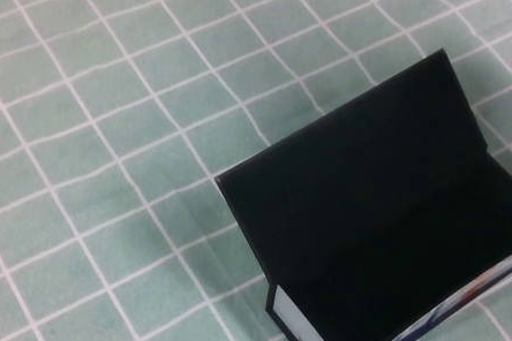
(1) How much jaw opening does the black flap lid require?
(A) 7.3 centimetres (B) 14.3 centimetres
Solution: A
(2) How far away from the viewer does the black flap lid sit?
(A) 40.1 centimetres (B) 26.9 centimetres
Solution: A
